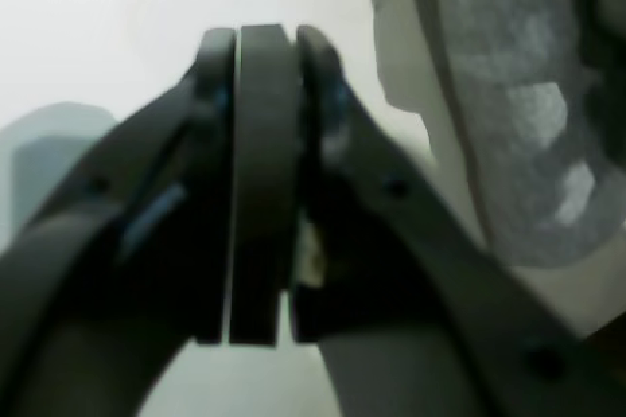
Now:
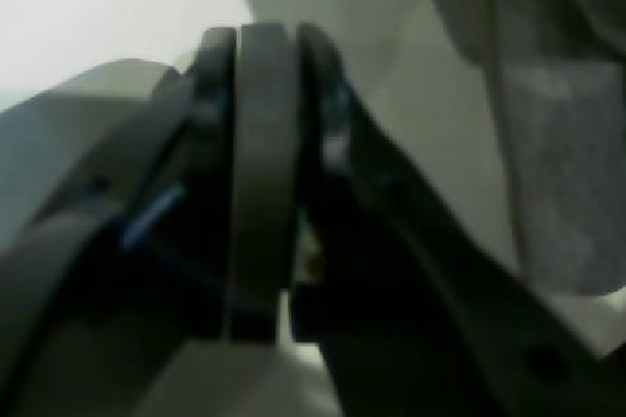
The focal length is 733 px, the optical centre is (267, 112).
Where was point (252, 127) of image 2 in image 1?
on the gripper
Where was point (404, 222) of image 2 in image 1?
on the gripper
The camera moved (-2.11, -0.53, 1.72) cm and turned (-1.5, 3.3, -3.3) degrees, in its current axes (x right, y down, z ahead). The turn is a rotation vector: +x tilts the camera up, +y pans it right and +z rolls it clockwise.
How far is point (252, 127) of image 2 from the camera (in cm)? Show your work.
In image 1: it moves with the camera, so can't triangulate
Depth ≈ 9.8 cm
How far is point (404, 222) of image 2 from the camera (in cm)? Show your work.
In image 1: it moves with the camera, so can't triangulate
Depth ≈ 7.9 cm
